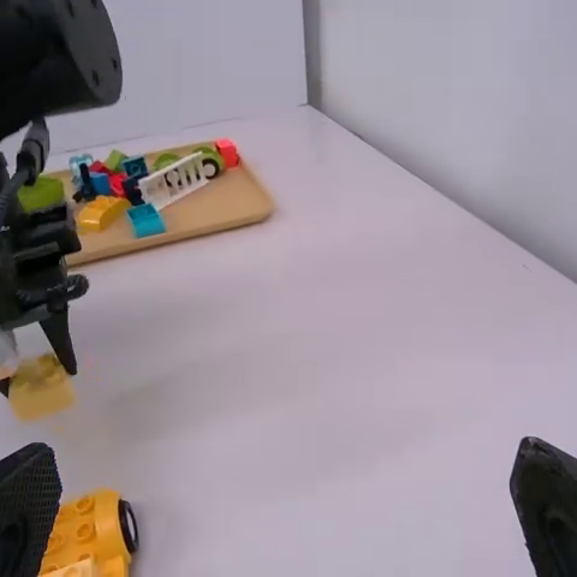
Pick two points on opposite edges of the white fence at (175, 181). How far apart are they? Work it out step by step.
True size: about 4.1 cm
Opposite edges: (168, 166), (183, 196)
Size in the image = sqrt((183 - 168)^2 + (196 - 166)^2) = 34 px
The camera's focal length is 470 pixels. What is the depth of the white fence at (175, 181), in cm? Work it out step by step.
Distance from the camera = focal length * true size / size in the image = 470 * 4.1 / 34 = 56.7 cm
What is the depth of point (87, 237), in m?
0.539
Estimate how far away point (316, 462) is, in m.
0.294
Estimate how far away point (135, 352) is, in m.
0.386
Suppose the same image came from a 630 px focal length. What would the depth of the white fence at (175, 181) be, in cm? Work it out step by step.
Distance from the camera = focal length * true size / size in the image = 630 * 4.1 / 34 = 76.0 cm
